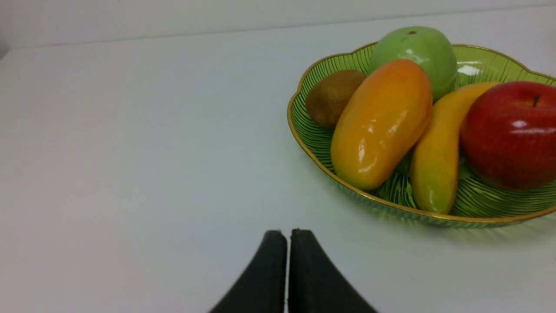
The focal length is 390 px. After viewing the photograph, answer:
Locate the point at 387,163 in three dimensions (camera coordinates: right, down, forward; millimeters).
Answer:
(74, 2, 272)

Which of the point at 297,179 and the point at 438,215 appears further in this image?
the point at 297,179

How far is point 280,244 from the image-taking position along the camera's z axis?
0.105m

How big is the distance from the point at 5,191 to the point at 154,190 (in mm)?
129

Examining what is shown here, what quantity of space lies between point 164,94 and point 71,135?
0.343 feet

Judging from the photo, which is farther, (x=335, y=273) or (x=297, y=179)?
(x=297, y=179)

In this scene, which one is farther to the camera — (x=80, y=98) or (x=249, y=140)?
(x=80, y=98)

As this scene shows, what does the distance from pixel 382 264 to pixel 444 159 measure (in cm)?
8.8

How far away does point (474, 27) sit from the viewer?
0.534 m

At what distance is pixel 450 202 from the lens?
0.270 meters

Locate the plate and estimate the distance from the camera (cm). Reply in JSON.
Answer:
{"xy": [434, 220], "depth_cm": 25.1}

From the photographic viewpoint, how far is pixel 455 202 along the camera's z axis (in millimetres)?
294

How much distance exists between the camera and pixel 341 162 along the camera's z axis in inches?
10.91

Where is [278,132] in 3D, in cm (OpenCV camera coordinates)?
(-0.1, -2.8, 38.2)

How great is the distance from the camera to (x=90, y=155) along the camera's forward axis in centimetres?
36.7

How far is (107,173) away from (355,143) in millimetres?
219

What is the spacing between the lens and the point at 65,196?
0.329 metres

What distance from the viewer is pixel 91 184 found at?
338 mm
